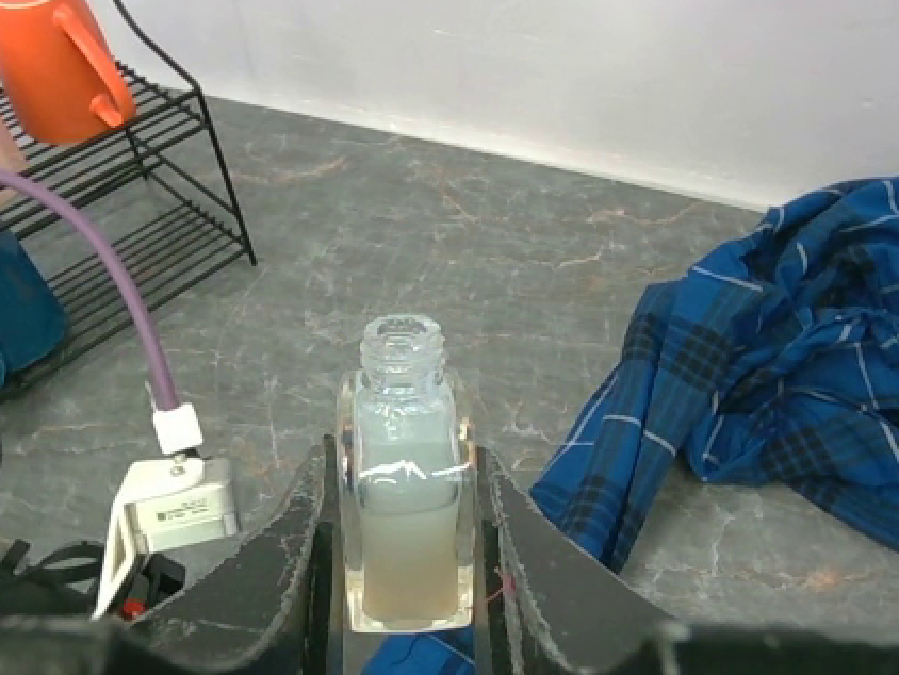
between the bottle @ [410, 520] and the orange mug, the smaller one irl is the bottle.
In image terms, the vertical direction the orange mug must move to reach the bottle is down.
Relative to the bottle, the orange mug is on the left in the image.
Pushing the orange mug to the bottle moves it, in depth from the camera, closer
